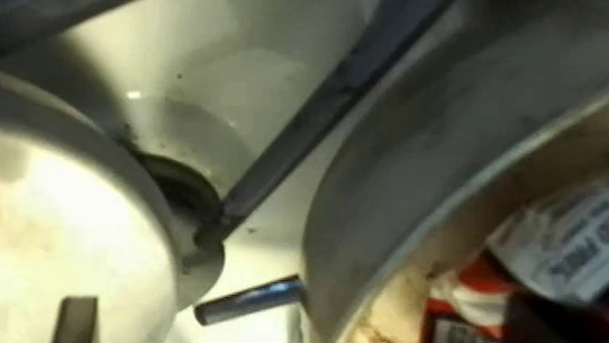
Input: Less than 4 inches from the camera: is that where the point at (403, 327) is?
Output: no
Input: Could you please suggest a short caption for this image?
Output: A blurry close-up of cookware on a white surface, with printed packaging in one pot.
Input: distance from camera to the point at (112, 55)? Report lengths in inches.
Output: 8.2
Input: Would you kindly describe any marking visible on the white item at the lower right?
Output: It has dark printed lettering on it, though the text is too blurry to read clearly.
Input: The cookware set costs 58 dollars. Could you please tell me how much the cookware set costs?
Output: 58 dollars
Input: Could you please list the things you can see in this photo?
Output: There are two round pot-like items, dark bars, a white surface, and some red and white printed packaging.
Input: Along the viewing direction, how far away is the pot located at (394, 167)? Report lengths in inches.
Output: 6.3
